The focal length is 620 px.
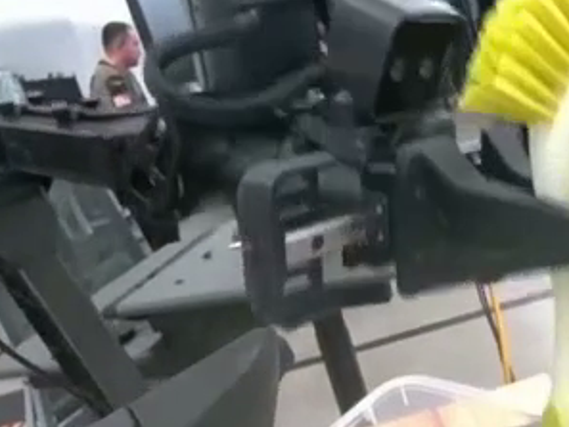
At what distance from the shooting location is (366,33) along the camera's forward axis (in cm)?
25.3

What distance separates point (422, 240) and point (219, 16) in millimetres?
142

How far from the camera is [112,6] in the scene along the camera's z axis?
535.8 centimetres

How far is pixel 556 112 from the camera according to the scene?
199 millimetres

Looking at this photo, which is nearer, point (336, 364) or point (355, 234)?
point (355, 234)

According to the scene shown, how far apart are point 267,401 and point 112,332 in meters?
0.481

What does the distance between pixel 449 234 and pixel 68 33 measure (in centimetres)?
571.9

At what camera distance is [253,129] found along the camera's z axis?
31.5 cm

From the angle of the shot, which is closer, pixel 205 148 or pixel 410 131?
pixel 410 131

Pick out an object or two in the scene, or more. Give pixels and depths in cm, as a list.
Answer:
- yellow-green dish brush (546, 31): 19.8 cm

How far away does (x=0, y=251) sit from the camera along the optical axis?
51.3 centimetres

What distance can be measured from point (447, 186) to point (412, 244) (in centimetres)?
2.5

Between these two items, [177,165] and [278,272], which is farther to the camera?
[177,165]

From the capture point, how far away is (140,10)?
85.5 centimetres

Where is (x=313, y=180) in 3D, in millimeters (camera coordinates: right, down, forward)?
(11, -11, 213)

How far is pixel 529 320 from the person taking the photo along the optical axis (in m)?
2.452

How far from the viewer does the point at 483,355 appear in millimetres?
2287

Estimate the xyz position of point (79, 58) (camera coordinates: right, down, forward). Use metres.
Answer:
(-1.646, -1.268, 5.502)
